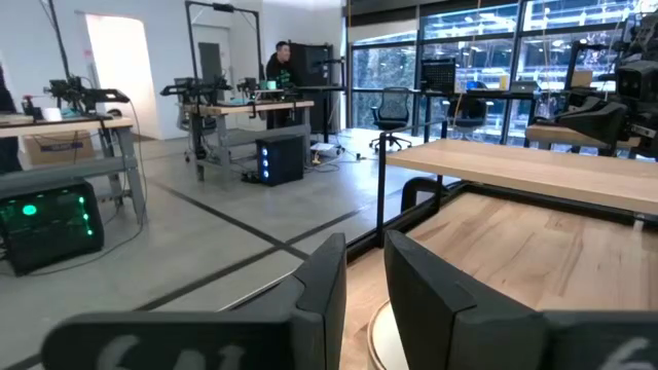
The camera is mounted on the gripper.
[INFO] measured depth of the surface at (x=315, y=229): 241.6 cm
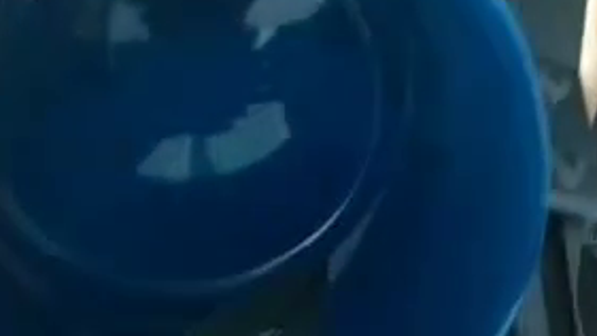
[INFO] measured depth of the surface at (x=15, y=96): 14.5 cm
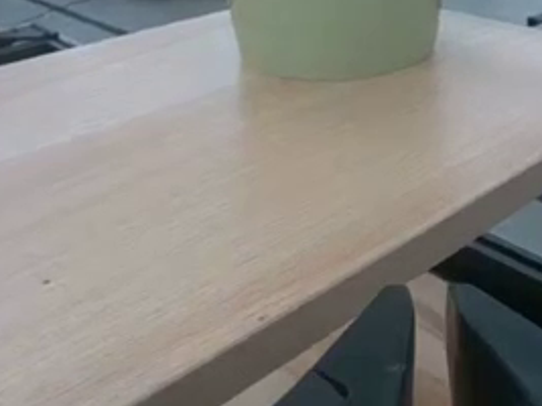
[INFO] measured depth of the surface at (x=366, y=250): 13.7 cm
